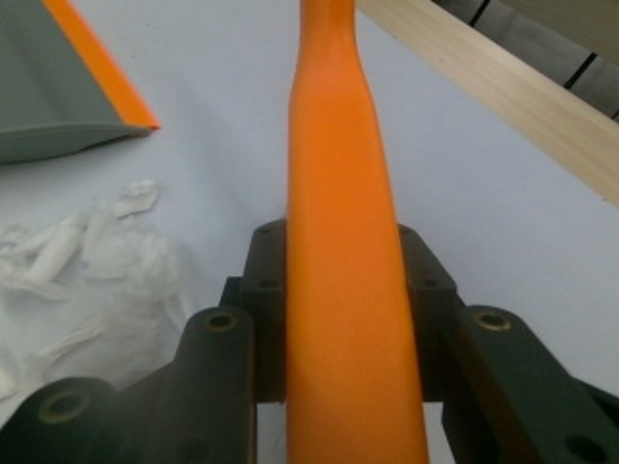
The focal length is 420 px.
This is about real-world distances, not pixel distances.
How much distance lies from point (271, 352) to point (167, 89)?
0.20m

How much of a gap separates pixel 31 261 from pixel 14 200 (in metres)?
0.04

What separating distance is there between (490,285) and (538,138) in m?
0.14

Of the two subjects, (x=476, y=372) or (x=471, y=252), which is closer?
(x=476, y=372)

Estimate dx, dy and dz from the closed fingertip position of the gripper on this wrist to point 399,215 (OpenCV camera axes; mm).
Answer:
(36, -14, 83)

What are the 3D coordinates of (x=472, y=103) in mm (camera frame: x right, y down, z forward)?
(96, -76, 249)

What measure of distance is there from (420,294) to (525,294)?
122mm

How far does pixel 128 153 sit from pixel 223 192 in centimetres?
5.2

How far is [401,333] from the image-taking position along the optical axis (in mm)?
71

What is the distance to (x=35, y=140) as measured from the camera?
6.92 inches

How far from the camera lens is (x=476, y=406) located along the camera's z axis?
0.06 meters

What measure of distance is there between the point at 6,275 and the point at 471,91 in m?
0.28

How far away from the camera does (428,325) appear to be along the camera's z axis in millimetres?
78

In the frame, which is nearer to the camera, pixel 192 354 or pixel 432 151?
pixel 192 354

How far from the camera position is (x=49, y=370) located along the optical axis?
0.14 metres

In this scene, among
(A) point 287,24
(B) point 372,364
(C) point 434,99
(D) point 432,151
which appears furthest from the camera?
(A) point 287,24

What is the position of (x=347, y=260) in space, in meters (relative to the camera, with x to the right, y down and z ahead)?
(0.006, 0.005, 0.072)

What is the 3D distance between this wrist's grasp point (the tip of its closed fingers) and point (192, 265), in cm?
7.6

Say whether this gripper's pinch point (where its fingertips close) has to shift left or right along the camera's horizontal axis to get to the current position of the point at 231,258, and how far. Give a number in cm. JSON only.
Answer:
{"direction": "left", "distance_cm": 3.7}

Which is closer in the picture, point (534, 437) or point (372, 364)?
point (534, 437)

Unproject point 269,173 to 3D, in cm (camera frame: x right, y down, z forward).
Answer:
(-1.9, -2.8, 20.0)

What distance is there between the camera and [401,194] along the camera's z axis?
0.20 meters

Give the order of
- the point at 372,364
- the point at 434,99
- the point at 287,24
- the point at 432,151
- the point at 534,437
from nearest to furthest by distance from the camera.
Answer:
the point at 534,437 → the point at 372,364 → the point at 432,151 → the point at 434,99 → the point at 287,24

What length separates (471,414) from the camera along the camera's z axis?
0.07m

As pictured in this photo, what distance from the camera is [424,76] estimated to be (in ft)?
0.85

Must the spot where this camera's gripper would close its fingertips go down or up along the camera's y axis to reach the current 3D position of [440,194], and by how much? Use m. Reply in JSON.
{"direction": "up", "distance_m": 0.025}

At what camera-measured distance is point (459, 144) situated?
227mm
